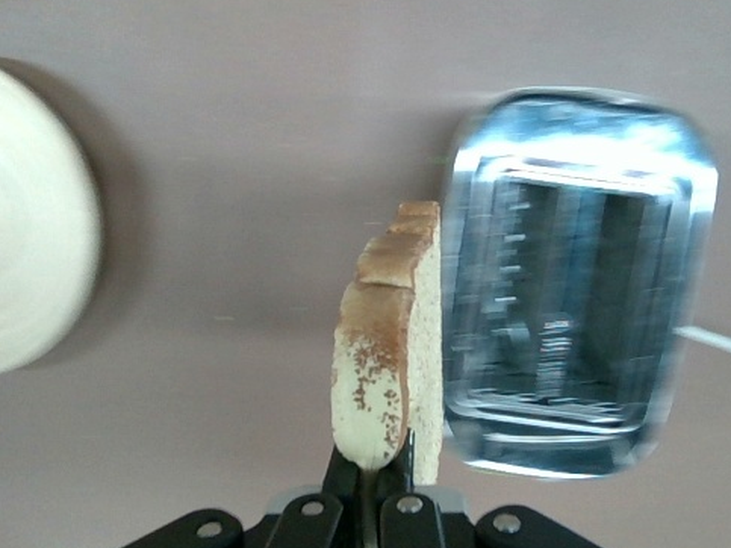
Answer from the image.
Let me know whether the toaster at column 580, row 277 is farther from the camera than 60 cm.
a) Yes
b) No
b
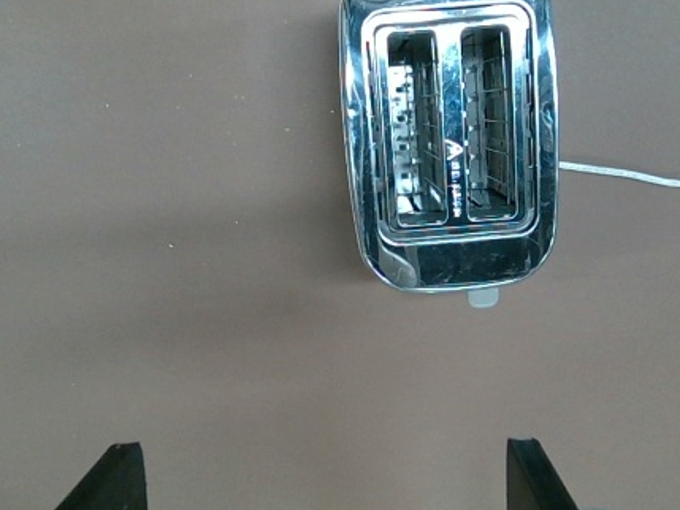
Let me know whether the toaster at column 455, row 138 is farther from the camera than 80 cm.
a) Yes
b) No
b
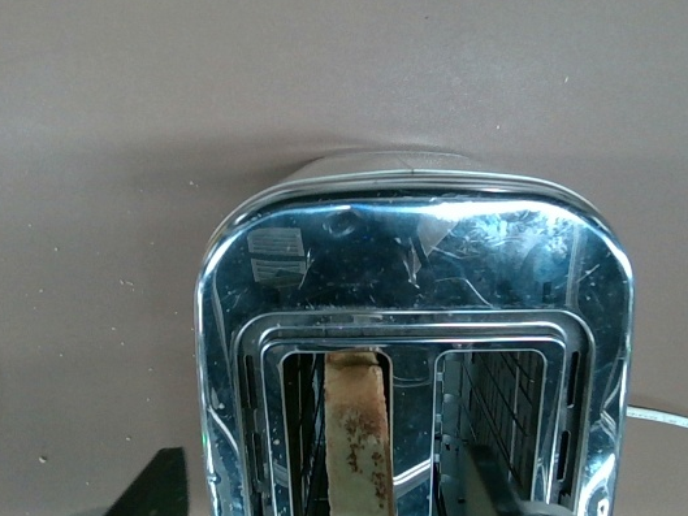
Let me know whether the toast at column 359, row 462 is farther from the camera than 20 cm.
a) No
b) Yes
a
